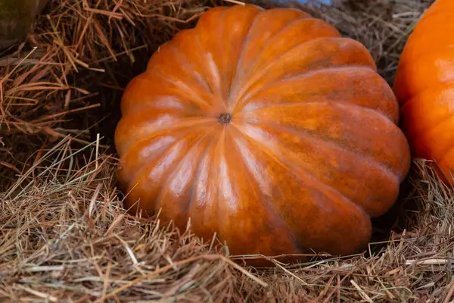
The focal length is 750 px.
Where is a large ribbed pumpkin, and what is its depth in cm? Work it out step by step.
Location: (262, 135)
Edge pixels: (122, 107), (408, 162)
Apparent size = sqrt((408 - 122)^2 + (162 - 107)^2) = 291 px
Real size: about 40.0 cm
Depth = focal length * real size / apparent size = 750 * 40.0 / 291 = 103.1 cm
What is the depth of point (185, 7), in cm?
122.4
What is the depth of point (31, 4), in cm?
104.1
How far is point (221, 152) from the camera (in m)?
1.007
